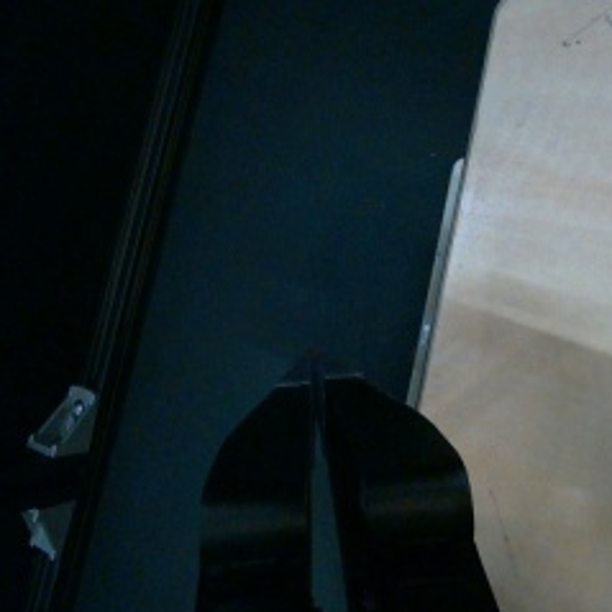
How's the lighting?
Dim, with the left side very dark.
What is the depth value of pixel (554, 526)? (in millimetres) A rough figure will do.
~115 millimeters
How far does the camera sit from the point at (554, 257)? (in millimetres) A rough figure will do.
~122 millimeters
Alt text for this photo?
A black two-fingered gripper points over a dark surface, with a pale wooden board on the right.
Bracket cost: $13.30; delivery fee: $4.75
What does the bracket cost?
$13.30
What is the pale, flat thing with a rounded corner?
It looks like a light wooden board or tabletop with visible grain.
